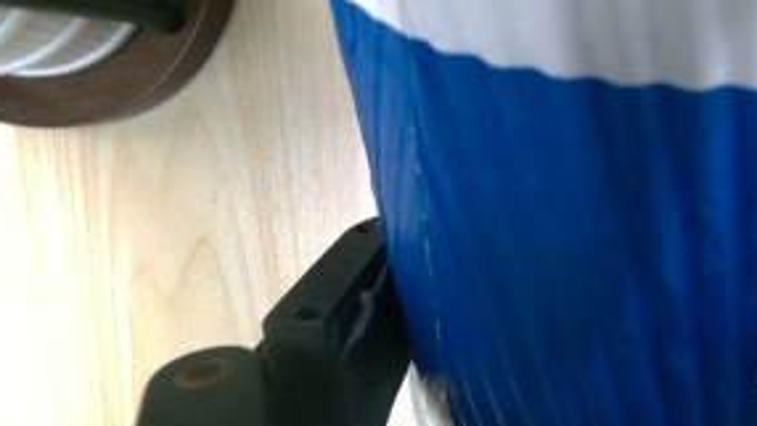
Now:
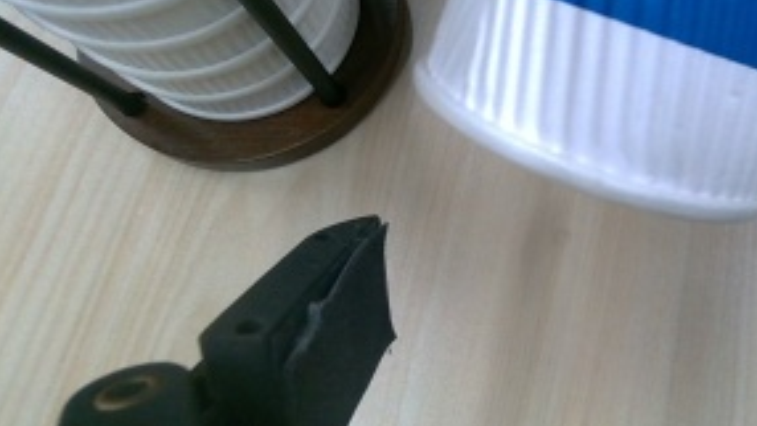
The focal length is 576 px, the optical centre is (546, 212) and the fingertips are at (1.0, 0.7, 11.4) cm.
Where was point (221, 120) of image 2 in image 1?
[53, 75]
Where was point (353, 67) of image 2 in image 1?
out of view
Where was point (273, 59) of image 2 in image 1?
[47, 21]
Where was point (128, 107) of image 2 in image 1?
out of view
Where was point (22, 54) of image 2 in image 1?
out of view
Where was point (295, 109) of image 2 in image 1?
[133, 45]
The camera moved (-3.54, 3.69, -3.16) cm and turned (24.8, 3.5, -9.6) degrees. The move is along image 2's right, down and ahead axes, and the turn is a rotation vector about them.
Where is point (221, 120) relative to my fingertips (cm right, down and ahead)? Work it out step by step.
Match in image 1: (53, 75)
Lens distortion: small
Without the rotation = (53, 75) rotated by (-24.8, -3.5, 9.6) degrees = (20, 241)
Parallax in x = 20 − 221 = -201 px
Pixels from centre = 20 − 546 = -526 px
Depth = (focal length × move right − pixels from centre × move ahead) / parallax = (576 × (-3.54) − (-526) × (-3.16)) / (-201) = (-2039.04 − 1662.16) / (-201) = -3701.2 / (-201) = 18.4 cm
Right of the camera = (x − centre x) × depth / focal length = (221 − 546) × 18.4 / 576 = -10.4 cm
Down from the camera = (y − centre y) × depth / focal length = (120 − 212) × 18.4 / 576 = -2.9 cm
Offset = (right, down, depth) − fingertips = (-10.4, -2.9, 18.4) − (1.0, 0.7, 11.4) = (-11.4, -3.6, 7.0) cm
Between the fingers? no
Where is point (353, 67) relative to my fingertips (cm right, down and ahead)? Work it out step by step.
Match in image 1: out of view, so can't triangulate
Depth by eye ≈ 19.2 cm
Right of the camera = (x − centre x) × depth / focal length = (353 − 546) × 19.2 / 576 = -6.4 cm
Down from the camera = (y − centre y) × depth / focal length = (67 − 212) × 19.2 / 576 = -4.8 cm
Offset = (right, down, depth) − fingertips = (-6.4, -4.8, 19.2) − (1.0, 0.7, 11.4) = (-7.4, -5.5, 7.8) cm
Between the fingers? no
